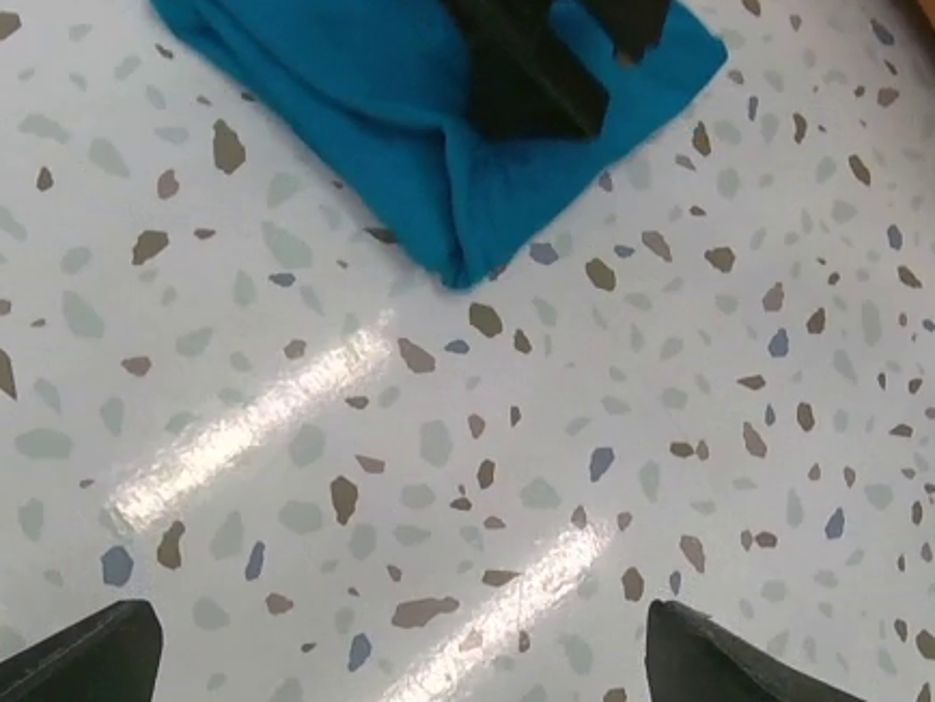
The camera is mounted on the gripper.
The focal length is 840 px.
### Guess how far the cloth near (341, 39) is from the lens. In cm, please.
38.7 cm

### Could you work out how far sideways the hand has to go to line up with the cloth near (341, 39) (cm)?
Left: 3.7 cm

